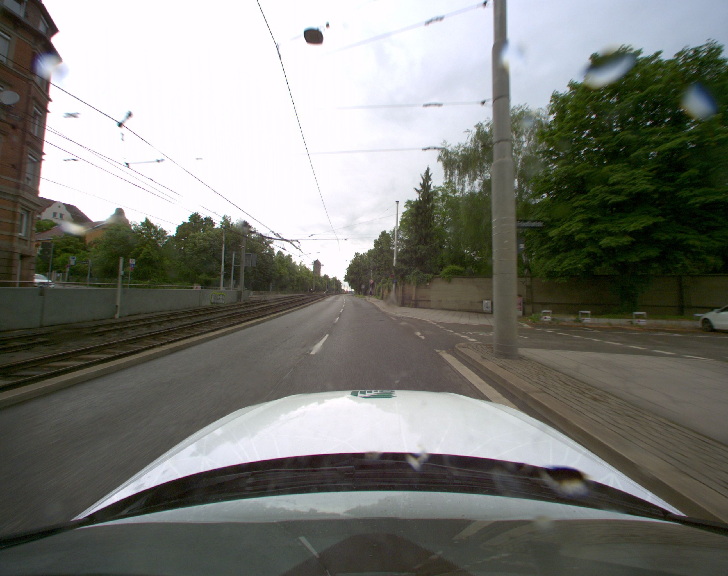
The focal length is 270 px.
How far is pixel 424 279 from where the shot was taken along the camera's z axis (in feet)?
76.8

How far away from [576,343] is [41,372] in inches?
517

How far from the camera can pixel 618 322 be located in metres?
15.5

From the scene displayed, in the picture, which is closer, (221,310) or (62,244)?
(221,310)

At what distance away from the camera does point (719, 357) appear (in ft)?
19.0

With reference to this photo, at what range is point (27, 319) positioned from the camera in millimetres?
9831

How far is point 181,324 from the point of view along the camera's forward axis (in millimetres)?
12027

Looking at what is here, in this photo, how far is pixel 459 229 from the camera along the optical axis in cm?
2377

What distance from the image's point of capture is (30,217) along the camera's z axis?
60.7 ft

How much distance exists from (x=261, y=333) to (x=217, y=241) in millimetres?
42266

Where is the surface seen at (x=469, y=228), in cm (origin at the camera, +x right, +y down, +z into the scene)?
(757, -432, 2057)

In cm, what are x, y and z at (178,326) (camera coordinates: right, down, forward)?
(-822, 170, 1173)

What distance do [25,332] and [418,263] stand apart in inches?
894

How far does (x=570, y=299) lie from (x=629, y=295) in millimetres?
3874

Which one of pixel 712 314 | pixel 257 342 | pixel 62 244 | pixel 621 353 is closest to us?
pixel 621 353

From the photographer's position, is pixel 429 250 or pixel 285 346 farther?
pixel 429 250

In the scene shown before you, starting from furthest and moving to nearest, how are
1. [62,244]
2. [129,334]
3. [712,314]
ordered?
[62,244]
[712,314]
[129,334]

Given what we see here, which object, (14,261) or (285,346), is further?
(14,261)

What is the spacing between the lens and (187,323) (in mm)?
12243

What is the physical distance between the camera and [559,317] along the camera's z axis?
16.5 m

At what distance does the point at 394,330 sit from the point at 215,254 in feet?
161

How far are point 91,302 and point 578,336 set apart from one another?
19.8m

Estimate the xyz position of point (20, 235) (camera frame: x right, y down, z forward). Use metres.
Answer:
(-22.27, -3.20, 17.39)
